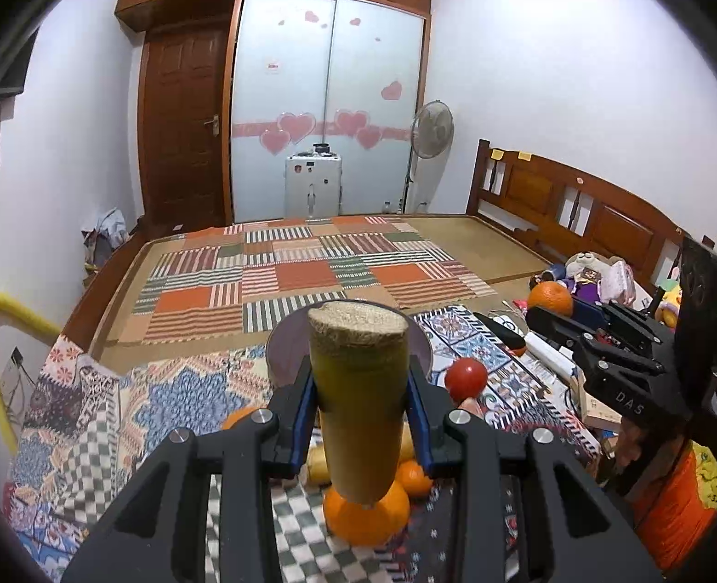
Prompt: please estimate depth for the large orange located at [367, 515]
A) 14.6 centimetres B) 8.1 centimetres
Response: A)

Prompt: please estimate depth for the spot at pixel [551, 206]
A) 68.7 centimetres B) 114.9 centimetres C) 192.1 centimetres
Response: B)

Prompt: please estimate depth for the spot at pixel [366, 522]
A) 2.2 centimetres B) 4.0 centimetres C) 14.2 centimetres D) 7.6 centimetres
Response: C)

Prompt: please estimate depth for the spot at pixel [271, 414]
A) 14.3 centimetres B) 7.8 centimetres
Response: B)

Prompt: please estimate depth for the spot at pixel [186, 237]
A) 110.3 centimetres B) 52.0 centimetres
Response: A)

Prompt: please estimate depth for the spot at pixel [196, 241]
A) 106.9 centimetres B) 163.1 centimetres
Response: A)

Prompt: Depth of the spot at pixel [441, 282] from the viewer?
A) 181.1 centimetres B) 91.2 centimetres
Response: B)

